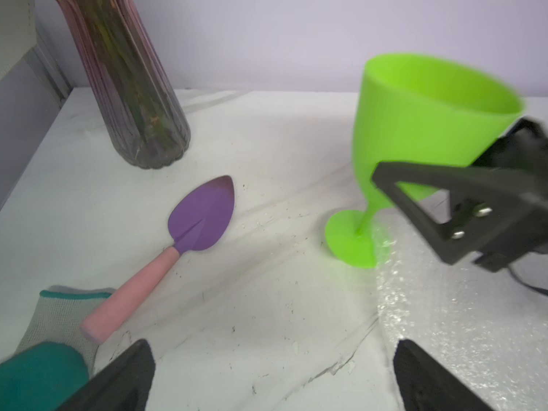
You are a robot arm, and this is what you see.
Query: How far vertically does the bubble wrap @ (x=539, y=353) sit from the gripper's forward line, in the gripper's own frame?
Result: 150 millimetres down
